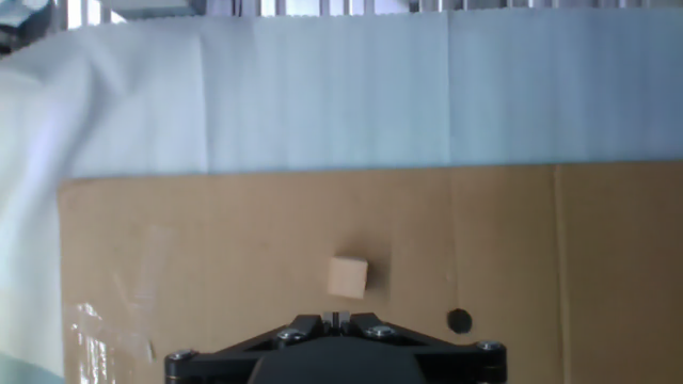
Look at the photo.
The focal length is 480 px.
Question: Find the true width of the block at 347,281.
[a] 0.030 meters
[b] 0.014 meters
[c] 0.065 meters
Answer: [a] 0.030 meters

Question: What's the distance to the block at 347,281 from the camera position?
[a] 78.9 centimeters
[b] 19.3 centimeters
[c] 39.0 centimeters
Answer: [c] 39.0 centimeters

